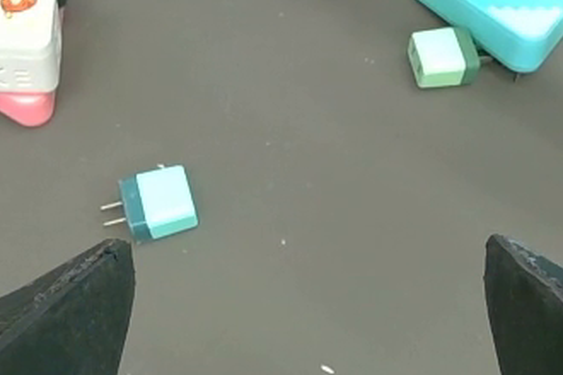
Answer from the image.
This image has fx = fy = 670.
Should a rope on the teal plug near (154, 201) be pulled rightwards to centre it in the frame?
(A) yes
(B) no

A

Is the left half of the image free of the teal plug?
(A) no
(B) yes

A

